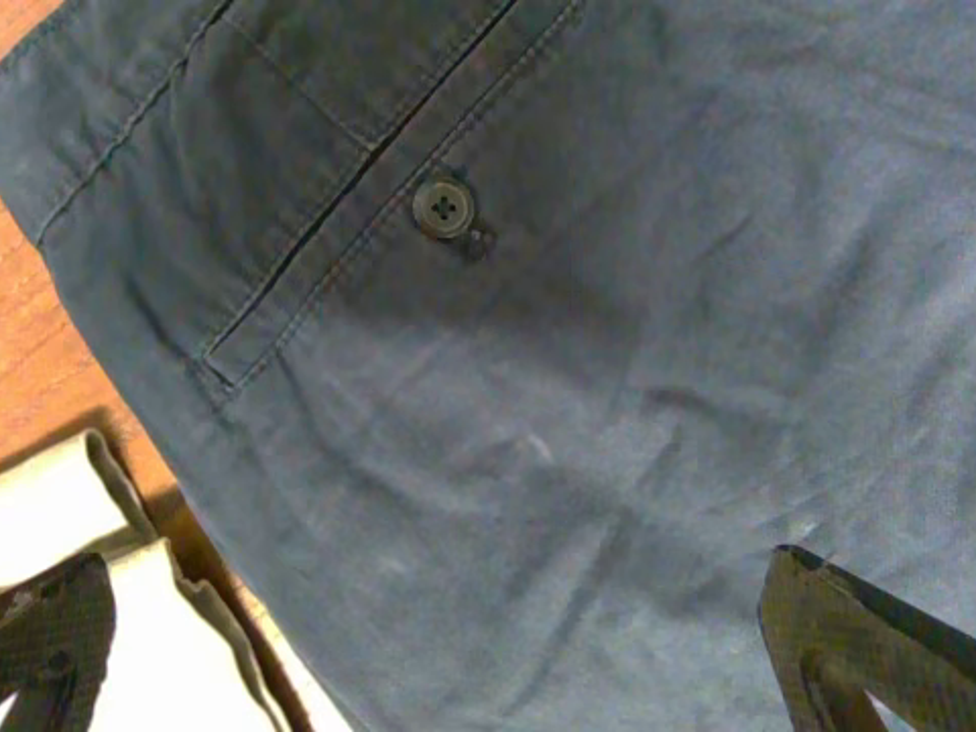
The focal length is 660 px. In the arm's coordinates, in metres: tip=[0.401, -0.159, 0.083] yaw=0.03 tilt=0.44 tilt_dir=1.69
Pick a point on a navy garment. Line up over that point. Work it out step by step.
Navy garment: at (507, 438)
Where the gripper would land: (444, 504)
Error right in the image ~ 0.016 m
Error up in the image ~ 0.018 m
Image right, in the arm's axes = (cos(yaw), sin(yaw)) = (cos(0.03), sin(0.03)) = (1.000, 0.030)
Image up, in the arm's axes = (-sin(yaw), cos(yaw)) = (-0.030, 1.000)
Move = error right * image right + error up * image up = 0.016 * (1.000, 0.030) + 0.018 * (-0.030, 1.000) = (0.015, 0.018) m
New position = tip + move = (0.401, -0.159) + (0.015, 0.018) = (0.416, -0.141) m
Distance to move = sqrt(0.015**2 + 0.018**2) = 0.023 m
Lined up to begin with (within 0.02 m)? 0.023 >= 0.02, so no
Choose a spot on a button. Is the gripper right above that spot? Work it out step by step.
Button: at (444, 196)
Where the gripper would land: (444, 504)
Error right in the image ~ -0.001 m
Error up in the image ~ 0.078 m
Image right, in the arm's axes = (cos(yaw), sin(yaw)) = (cos(0.03), sin(0.03)) = (1.000, 0.030)
Image up, in the arm's axes = (-sin(yaw), cos(yaw)) = (-0.030, 1.000)
Move = error right * image right + error up * image up = -0.001 * (1.000, 0.030) + 0.078 * (-0.030, 1.000) = (-0.003, 0.078) m
New position = tip + move = (0.401, -0.159) + (-0.003, 0.078) = (0.398, -0.081) m
Distance to move = sqrt((-0.003)**2 + 0.078**2) = 0.078 m
Lined up (within 0.02 m)? 0.078 >= 0.02, so no
